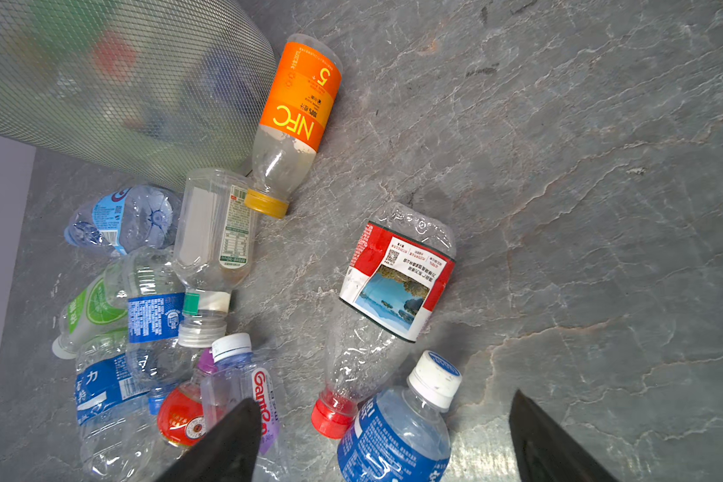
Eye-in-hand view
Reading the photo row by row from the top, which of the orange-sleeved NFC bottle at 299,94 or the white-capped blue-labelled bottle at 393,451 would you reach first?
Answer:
The orange-sleeved NFC bottle
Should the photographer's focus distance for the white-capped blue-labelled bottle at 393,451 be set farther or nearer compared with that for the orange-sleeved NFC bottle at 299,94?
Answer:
Nearer
